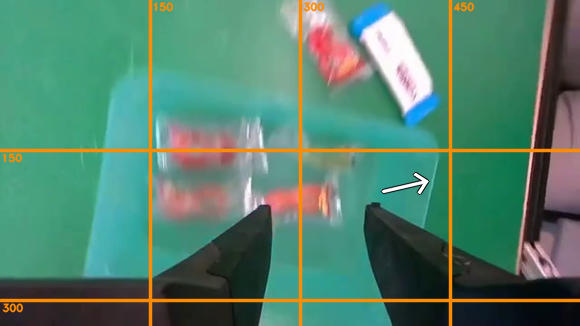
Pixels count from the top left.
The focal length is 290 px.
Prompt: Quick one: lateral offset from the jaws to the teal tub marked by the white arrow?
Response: right 106 mm

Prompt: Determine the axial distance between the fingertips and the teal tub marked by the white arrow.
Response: roughly 140 mm

